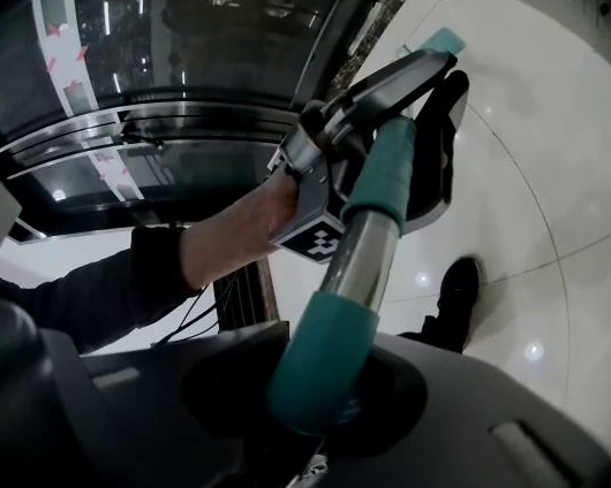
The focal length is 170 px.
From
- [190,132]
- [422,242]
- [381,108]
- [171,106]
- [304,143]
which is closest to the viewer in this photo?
[381,108]

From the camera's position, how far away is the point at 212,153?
3.286ft

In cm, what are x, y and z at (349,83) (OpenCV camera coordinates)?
(21.5, -76.9, 64.1)

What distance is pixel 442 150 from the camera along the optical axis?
0.320ft

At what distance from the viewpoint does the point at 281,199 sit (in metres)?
0.164

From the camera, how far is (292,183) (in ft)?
0.517

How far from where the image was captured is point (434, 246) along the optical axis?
44.5cm

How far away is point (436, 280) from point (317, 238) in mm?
501

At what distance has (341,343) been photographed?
60mm

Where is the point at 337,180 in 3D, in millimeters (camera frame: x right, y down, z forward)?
(22, -45, 116)

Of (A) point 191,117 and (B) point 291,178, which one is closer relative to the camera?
(B) point 291,178

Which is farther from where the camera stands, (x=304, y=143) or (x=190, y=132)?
(x=190, y=132)

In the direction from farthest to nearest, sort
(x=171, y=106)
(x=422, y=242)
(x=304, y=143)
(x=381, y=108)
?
1. (x=171, y=106)
2. (x=422, y=242)
3. (x=304, y=143)
4. (x=381, y=108)

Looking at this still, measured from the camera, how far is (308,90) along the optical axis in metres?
0.787

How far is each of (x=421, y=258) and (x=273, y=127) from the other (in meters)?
1.084

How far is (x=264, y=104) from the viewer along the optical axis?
2.605 feet

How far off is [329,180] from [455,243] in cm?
47.7

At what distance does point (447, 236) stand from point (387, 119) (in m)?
0.457

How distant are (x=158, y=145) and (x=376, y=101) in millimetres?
1192

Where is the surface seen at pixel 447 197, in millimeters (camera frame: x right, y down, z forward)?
(95, -31, 96)

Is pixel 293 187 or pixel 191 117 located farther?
pixel 191 117

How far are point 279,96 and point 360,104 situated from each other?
99.9cm

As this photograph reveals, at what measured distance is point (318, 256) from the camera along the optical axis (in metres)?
0.151
